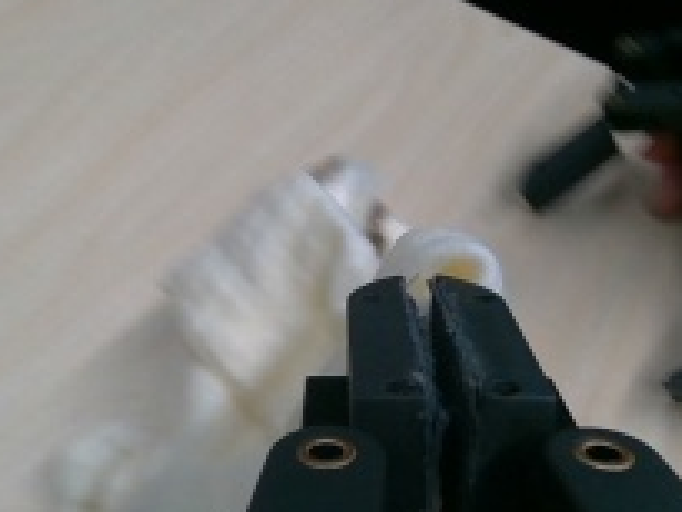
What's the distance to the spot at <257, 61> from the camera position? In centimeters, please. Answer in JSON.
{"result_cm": 33.0}
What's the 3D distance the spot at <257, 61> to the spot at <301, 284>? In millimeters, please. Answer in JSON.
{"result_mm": 157}
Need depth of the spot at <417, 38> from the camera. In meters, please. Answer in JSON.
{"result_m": 0.365}
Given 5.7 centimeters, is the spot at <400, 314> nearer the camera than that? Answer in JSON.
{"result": false}
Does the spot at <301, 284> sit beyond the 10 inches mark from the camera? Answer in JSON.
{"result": false}
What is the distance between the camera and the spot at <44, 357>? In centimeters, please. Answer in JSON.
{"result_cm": 21.2}
